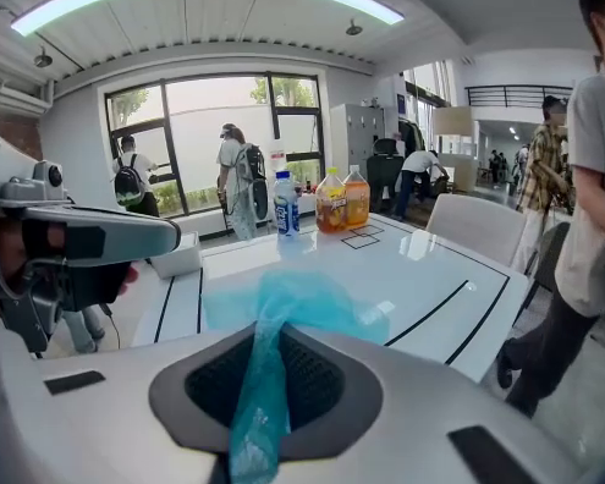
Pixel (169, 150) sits 2.18 metres from the camera.
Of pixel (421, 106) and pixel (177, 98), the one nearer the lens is pixel (177, 98).
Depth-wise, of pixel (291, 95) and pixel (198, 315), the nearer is pixel (198, 315).
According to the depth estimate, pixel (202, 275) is 0.41 metres from the camera.
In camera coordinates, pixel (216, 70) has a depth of 2.01 metres.
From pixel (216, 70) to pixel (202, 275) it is 3.32 metres.
